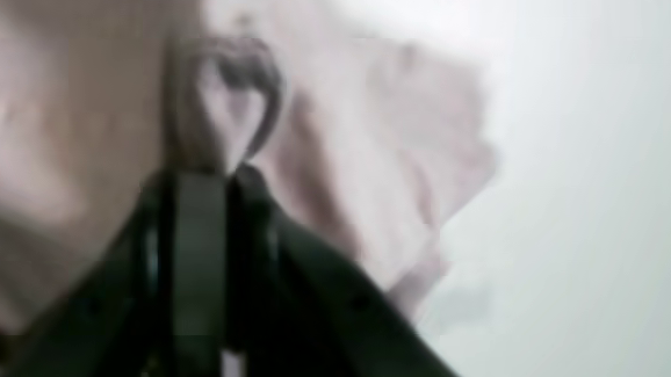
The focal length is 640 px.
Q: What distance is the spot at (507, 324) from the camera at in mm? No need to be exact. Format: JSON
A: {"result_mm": 263}
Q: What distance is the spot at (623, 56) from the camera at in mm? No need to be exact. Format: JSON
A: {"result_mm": 300}
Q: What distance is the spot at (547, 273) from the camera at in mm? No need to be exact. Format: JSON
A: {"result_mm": 274}
